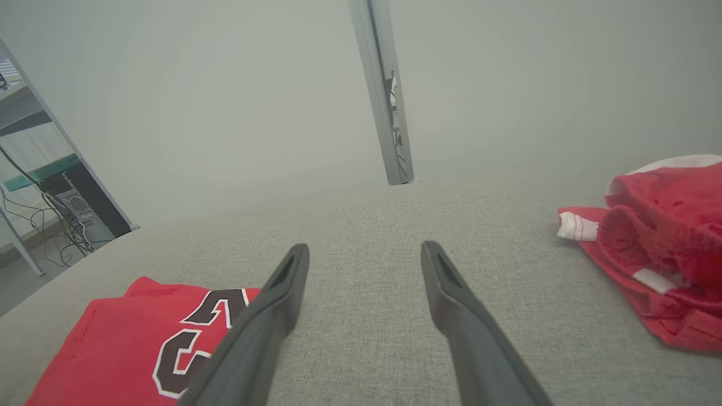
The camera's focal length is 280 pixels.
I want the one farther from the camera, point <462, 168> or point <439, 215>. Tell me briefly.
Checking point <462, 168> against point <439, 215>, the farther from the camera turns out to be point <462, 168>.
So how much further back is point <223, 225> than point <497, 194>, then? Tell me briefly.
The extra depth of point <223, 225> over point <497, 194> is 13 cm.
Point <108, 354> is it farther from camera than point <338, 191>?
no
